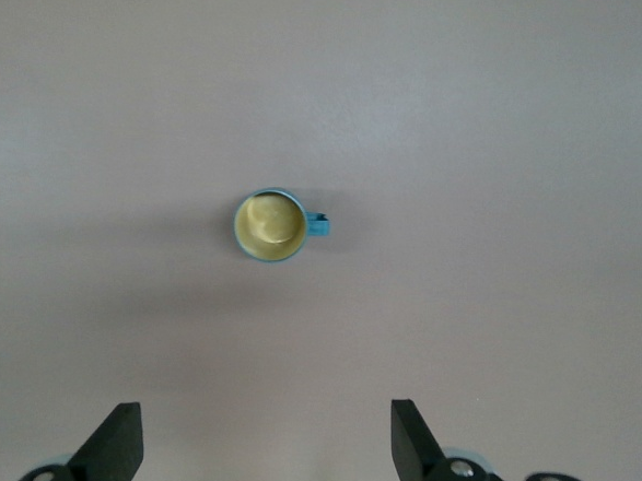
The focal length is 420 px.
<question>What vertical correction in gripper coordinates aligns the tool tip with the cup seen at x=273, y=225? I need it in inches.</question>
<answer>The gripper should go 2.0 in up.</answer>
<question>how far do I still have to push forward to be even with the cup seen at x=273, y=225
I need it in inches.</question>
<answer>The cup seen at x=273, y=225 is 15.6 in ahead.</answer>
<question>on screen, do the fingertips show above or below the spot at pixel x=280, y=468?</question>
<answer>In the photo, the fingertips are above the spot at pixel x=280, y=468.</answer>
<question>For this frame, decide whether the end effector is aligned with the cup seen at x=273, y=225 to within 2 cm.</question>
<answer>No</answer>
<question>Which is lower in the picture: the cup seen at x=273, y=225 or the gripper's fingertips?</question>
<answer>In the picture, the gripper's fingertips appear lower than the cup seen at x=273, y=225.</answer>
